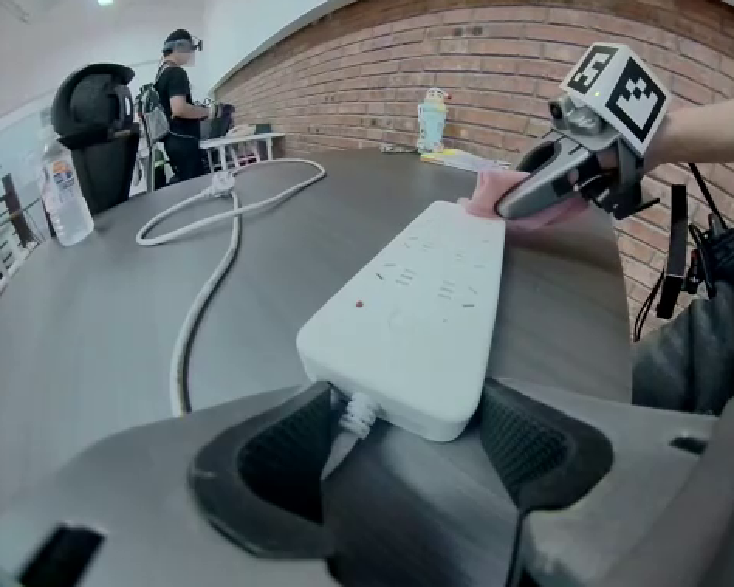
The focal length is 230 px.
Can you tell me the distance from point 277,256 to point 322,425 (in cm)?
16.7

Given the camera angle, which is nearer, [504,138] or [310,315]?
[310,315]

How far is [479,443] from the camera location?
9.1 centimetres

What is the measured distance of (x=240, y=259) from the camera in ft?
0.69

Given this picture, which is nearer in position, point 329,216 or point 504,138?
point 329,216

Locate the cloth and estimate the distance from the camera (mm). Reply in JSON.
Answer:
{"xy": [487, 195], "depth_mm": 197}

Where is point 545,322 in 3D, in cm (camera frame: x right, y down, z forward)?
(12.8, 2.4, 13.9)

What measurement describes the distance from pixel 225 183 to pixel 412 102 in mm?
812

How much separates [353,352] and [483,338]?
56 millimetres

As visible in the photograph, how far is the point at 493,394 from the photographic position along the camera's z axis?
2.96 inches

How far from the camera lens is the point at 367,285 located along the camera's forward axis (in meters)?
0.12

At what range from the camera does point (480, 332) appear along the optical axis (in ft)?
0.31

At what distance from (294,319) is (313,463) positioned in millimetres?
93

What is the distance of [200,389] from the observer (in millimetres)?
115

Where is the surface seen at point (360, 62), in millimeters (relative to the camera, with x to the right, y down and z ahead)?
(-77, -1077, 809)

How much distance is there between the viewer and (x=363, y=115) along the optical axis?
958 mm

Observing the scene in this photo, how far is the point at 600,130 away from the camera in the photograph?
108mm

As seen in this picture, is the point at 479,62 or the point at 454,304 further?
the point at 479,62
